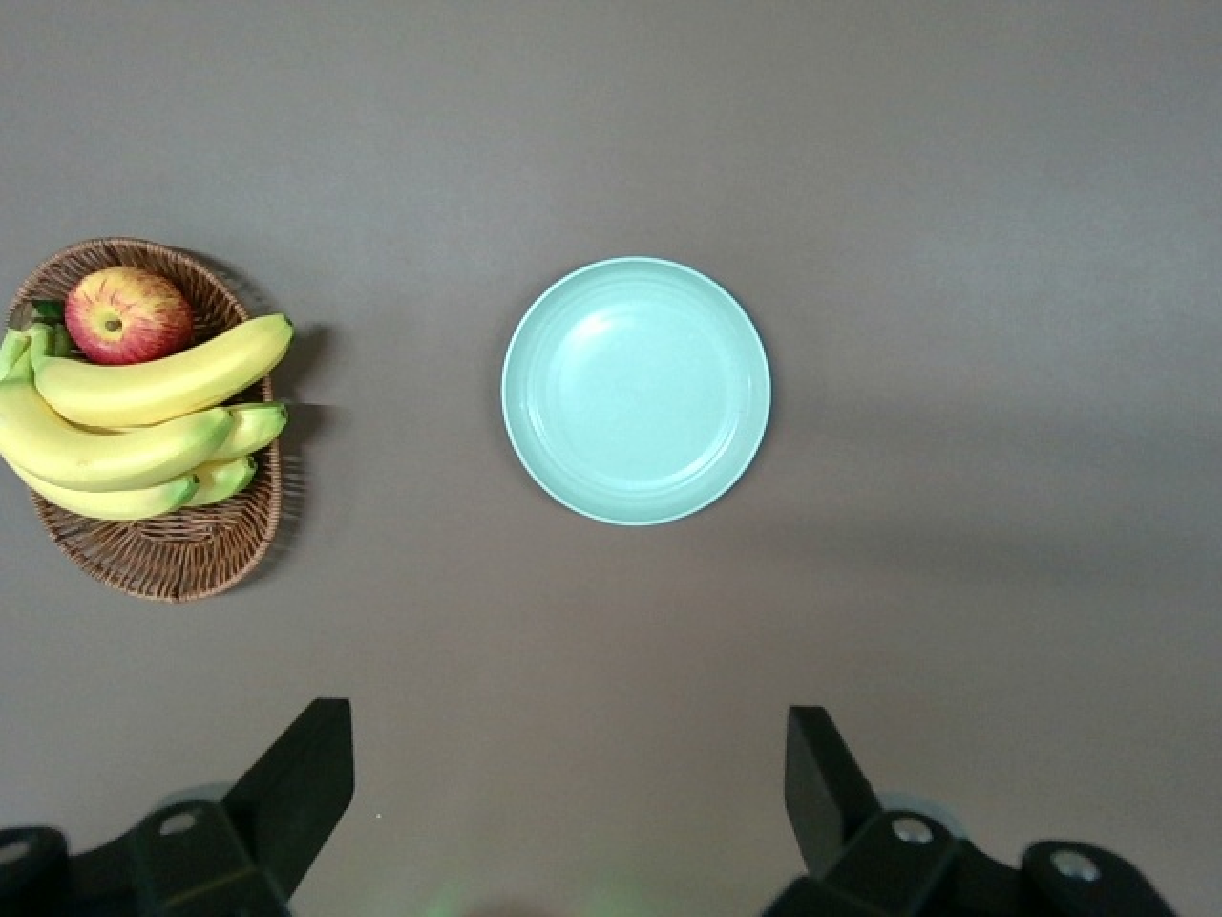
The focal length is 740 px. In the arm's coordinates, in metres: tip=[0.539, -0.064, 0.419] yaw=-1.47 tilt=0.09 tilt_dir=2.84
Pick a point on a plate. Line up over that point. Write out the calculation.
Plate: at (634, 381)
Where the gripper would land: (623, 453)
Offset right in the image ≈ 0.010 m
Offset up in the image ≈ 0.056 m
Image right, in the arm's axes = (cos(yaw), sin(yaw)) = (cos(-1.47), sin(-1.47)) = (0.101, -0.995)
Image up, in the arm's axes = (-sin(yaw), cos(yaw)) = (0.995, 0.101)
Move = offset right * image right + offset up * image up = 0.010 * (0.101, -0.995) + 0.056 * (0.995, 0.101) = (0.057, -0.004) m
Goal = tip + move = (0.539, -0.064) + (0.057, -0.004) = (0.596, -0.068) m
Distance to move = sqrt(0.057^2 + (-0.004)^2) = 0.057 m
Lined up to begin with (within 0.02 m)? 0.057 >= 0.02, so no
